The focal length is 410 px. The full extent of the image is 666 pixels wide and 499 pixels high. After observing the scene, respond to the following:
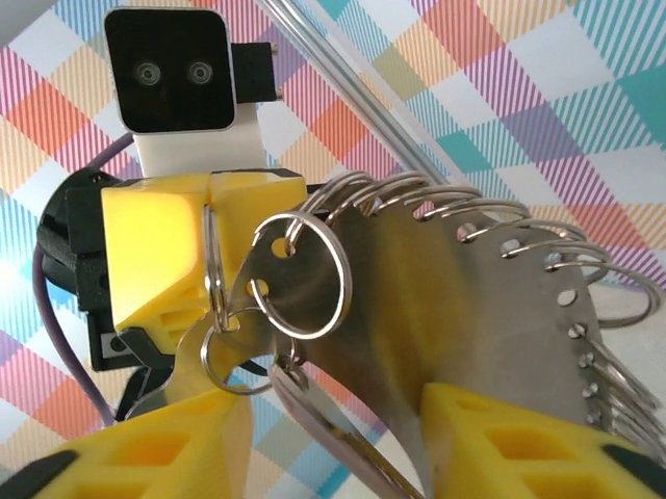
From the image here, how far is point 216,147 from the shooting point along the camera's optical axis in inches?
6.21

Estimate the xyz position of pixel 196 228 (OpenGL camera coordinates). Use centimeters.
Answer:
(-2.5, 0.4, -7.7)

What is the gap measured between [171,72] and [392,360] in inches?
4.92

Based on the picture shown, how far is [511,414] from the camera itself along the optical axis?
0.073 meters

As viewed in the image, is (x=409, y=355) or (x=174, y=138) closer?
(x=409, y=355)

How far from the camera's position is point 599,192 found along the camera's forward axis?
0.548 m

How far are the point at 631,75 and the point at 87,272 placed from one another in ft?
1.613

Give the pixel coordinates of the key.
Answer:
[311,406]

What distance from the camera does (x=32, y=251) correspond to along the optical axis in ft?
2.179

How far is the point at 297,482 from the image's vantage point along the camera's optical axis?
83.0 cm

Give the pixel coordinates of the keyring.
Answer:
[485,206]

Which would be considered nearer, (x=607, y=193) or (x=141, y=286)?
(x=141, y=286)

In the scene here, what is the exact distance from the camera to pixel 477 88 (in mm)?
561

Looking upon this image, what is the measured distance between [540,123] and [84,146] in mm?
695

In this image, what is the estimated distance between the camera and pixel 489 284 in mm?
98

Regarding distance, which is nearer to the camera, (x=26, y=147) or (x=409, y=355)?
(x=409, y=355)

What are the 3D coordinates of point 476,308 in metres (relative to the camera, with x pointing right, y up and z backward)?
(0.035, -0.014, -0.097)

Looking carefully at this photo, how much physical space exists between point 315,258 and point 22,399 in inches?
32.42

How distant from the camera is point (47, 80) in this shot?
2.129 feet
